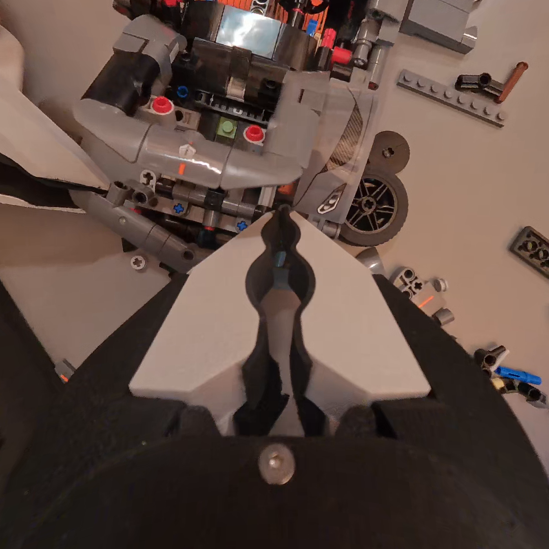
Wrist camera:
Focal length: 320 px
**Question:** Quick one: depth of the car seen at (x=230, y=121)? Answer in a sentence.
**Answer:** By my estimate, the car seen at (x=230, y=121) is 126 mm from the camera.

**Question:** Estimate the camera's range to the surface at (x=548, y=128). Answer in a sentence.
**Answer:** The estimated depth of the surface at (x=548, y=128) from the camera is 168 mm.

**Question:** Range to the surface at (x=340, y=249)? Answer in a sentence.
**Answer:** From the lens, the surface at (x=340, y=249) is about 106 mm away.

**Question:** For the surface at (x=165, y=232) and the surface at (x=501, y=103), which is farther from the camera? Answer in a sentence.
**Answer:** In terms of distance to the camera, between the surface at (x=165, y=232) and the surface at (x=501, y=103) the larger belongs to the surface at (x=501, y=103).

